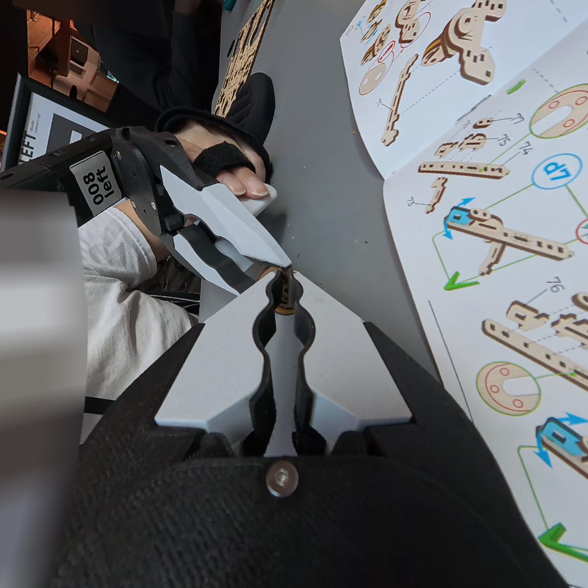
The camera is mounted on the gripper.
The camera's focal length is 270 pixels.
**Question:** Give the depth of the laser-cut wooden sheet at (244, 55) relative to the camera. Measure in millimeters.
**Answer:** 423

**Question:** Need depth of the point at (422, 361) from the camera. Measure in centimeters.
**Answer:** 10.4

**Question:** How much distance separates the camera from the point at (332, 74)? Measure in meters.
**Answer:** 0.204

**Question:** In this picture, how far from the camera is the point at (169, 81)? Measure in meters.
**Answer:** 0.719

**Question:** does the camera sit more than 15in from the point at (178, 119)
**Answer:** no

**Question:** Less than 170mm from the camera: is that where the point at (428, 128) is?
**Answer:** yes

